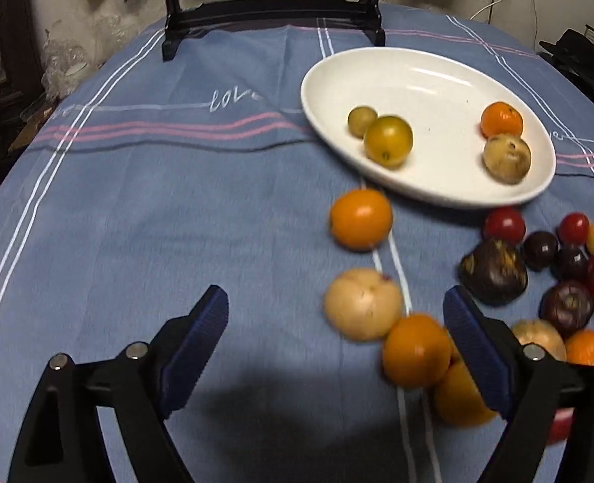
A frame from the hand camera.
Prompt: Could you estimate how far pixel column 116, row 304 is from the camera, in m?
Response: Close to 0.171 m.

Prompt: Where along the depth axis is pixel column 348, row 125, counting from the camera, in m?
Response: It's 0.240 m away.

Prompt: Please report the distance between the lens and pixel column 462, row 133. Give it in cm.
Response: Pixel column 462, row 133 sits about 25.8 cm away.

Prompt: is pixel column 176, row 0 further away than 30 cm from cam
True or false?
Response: true

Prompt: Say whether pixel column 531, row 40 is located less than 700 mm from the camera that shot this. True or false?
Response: false

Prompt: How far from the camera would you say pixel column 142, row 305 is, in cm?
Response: About 17.2 cm from the camera.

